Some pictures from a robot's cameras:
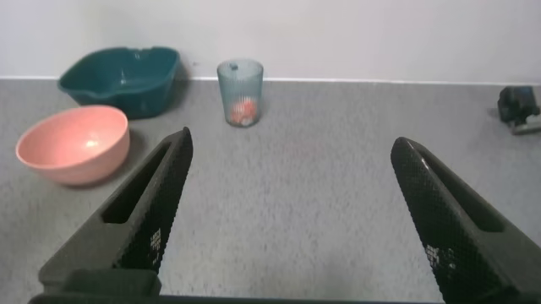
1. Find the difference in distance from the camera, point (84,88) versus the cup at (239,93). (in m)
0.075 meters.
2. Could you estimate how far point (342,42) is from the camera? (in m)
0.641 meters.
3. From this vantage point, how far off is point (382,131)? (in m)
0.544 meters.
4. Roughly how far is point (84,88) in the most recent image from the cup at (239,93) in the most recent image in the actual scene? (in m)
0.341 meters.
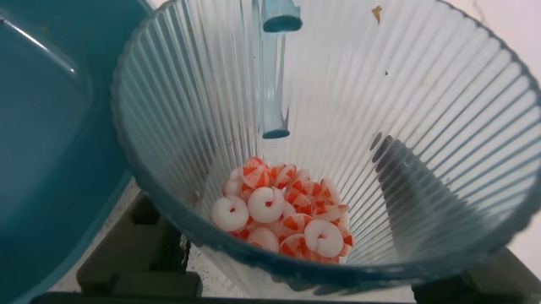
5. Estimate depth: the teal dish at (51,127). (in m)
0.193 meters.
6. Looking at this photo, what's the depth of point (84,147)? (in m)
0.193 meters.
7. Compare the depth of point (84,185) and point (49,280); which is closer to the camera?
Point (49,280).
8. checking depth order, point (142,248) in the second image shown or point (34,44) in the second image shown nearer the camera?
Point (142,248) in the second image shown.
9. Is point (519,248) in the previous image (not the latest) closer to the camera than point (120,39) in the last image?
Yes.
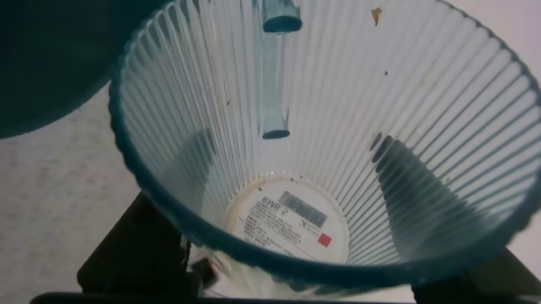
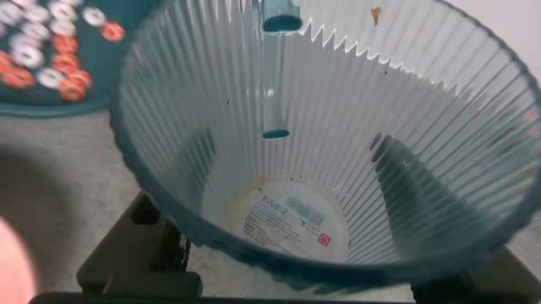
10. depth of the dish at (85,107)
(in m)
0.209 meters.
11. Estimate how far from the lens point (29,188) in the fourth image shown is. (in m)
0.196 meters.
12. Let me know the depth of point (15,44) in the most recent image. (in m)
0.205 meters.
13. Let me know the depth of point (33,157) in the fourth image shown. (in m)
0.201 meters.
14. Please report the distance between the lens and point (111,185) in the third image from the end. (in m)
0.150 meters.
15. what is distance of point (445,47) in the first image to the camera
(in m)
0.647 meters.
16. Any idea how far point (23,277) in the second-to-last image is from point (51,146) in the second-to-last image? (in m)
0.115 meters.
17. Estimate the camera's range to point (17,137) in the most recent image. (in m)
0.200 meters.
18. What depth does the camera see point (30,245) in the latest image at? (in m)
0.188 meters.
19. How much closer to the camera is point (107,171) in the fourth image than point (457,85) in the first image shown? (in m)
0.475 meters.
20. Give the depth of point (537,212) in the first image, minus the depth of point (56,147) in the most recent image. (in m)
0.191 meters.
